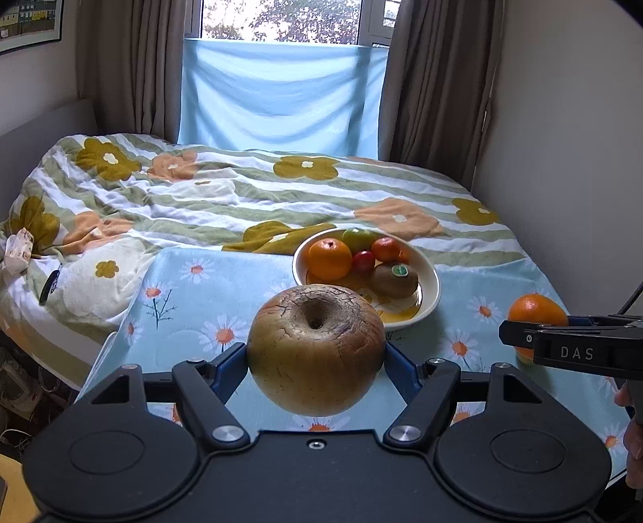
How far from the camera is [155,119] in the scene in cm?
133.2

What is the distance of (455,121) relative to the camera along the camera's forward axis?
136.0 centimetres

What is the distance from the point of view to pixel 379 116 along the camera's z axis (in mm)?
1439

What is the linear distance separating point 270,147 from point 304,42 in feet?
2.075

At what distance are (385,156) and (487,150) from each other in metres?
0.566

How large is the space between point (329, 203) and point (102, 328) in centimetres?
77.3

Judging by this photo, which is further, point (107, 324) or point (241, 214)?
point (241, 214)

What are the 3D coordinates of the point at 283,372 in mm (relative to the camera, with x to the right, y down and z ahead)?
(-16, 47, 121)

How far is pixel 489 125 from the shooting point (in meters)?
1.258

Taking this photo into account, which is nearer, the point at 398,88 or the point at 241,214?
the point at 241,214

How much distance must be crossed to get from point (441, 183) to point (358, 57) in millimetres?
805

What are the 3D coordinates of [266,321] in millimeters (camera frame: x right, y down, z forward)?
(-25, 27, 135)

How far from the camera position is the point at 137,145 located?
1210mm

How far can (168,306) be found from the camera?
0.349 metres

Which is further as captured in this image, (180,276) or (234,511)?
(180,276)

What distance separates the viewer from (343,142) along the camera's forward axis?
1.611 metres

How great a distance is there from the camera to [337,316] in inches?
5.39
